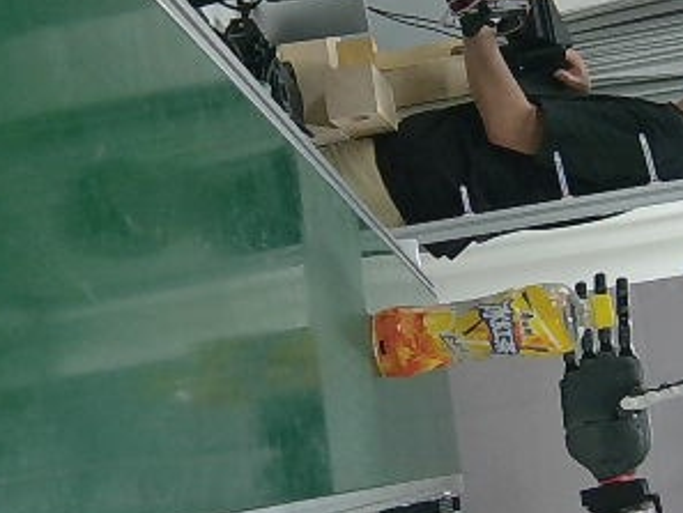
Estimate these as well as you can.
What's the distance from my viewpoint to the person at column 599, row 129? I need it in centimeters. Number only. 186.1
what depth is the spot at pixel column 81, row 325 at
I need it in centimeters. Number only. 37.9
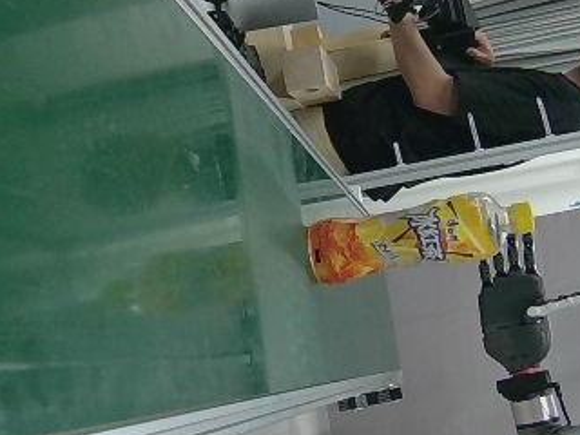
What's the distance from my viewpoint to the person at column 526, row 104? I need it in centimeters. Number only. 183.3
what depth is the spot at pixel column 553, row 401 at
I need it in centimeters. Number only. 128.8
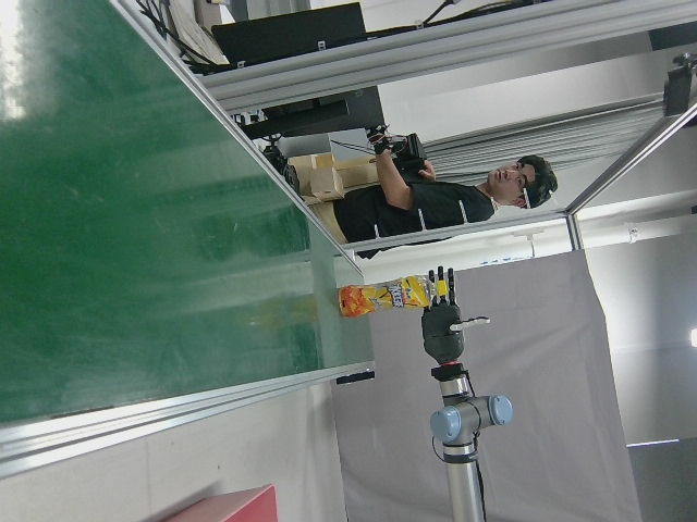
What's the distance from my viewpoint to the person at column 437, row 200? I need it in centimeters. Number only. 188.2
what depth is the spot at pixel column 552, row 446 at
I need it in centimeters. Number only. 159.7
